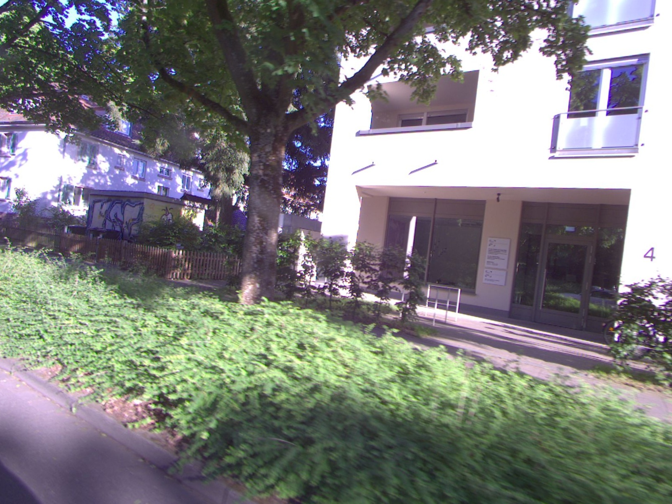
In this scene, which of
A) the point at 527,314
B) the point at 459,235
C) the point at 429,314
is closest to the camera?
the point at 429,314

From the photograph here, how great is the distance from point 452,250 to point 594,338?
7.60 meters

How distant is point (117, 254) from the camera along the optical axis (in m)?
13.7

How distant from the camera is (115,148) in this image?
98.4 ft

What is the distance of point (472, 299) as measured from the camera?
1339 centimetres

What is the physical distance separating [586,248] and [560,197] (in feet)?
5.73

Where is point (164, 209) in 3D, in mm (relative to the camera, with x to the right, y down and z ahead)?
(-7548, -1777, 18913)

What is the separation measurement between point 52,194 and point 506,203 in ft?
87.6

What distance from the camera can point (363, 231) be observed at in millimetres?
16075

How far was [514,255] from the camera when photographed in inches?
502

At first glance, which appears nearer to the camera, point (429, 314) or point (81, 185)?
point (429, 314)

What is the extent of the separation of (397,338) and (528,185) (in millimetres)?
5936

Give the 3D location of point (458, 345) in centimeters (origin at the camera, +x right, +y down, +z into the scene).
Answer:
(218, 161, 722)

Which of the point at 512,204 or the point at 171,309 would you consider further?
the point at 512,204

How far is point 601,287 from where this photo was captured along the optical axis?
11427 millimetres

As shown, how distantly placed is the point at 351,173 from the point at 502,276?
5.87 meters

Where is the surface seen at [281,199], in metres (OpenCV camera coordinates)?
(-0.63, -0.59, 4.94)

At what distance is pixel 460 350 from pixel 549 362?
4.81 feet

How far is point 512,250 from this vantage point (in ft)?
41.9

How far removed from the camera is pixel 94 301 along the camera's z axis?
567cm

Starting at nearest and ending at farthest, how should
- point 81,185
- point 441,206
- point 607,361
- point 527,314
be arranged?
point 607,361 < point 527,314 < point 441,206 < point 81,185

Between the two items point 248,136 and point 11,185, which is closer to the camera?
point 248,136

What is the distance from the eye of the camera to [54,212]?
86.4 ft
